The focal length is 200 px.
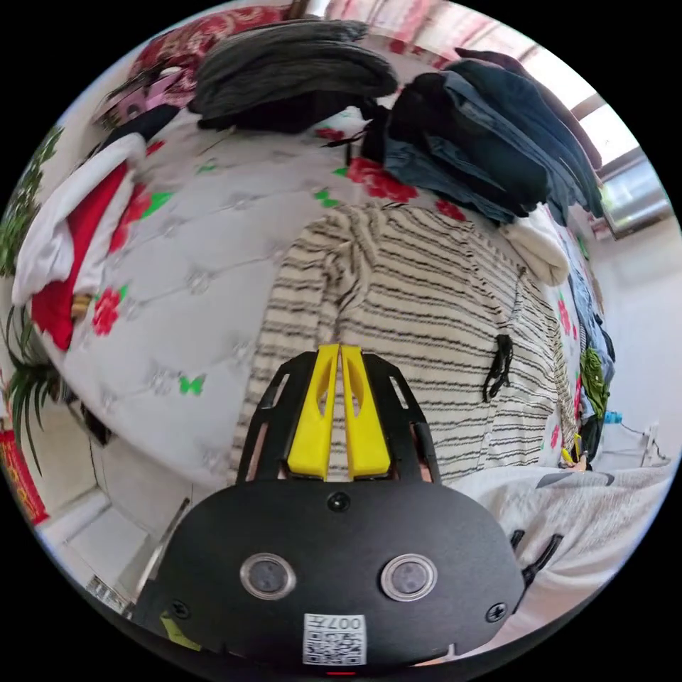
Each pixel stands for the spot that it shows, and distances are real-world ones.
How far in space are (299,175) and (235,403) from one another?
0.382 m

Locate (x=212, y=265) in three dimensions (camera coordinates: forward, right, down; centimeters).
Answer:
(23.0, -18.0, -11.2)

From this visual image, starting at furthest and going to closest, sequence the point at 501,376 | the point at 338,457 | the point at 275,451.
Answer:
the point at 501,376
the point at 338,457
the point at 275,451

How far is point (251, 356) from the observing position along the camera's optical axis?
0.755ft

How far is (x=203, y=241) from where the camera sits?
229mm

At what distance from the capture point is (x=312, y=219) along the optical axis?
27.0cm

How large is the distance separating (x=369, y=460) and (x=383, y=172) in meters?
0.481

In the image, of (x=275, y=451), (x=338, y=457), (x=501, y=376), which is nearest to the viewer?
(x=275, y=451)

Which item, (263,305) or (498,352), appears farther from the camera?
(498,352)

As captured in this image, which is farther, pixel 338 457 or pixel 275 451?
pixel 338 457

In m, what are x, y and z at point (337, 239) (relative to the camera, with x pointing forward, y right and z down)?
(0.273, -0.007, -0.159)

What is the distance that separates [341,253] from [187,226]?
0.253 metres

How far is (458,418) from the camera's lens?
275mm

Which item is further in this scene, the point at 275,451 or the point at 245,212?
the point at 245,212

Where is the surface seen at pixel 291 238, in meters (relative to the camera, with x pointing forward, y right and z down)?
(0.259, -0.074, -0.155)

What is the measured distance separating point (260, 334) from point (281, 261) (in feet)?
0.341

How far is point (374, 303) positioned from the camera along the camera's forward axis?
0.272m

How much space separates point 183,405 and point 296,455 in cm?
23.2

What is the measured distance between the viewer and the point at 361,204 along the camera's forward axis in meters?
0.293

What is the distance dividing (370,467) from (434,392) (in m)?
0.244

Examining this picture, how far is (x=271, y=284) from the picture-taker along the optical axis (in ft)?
0.805

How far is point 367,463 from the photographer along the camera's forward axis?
0.062m

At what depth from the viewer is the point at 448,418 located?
27.1 cm
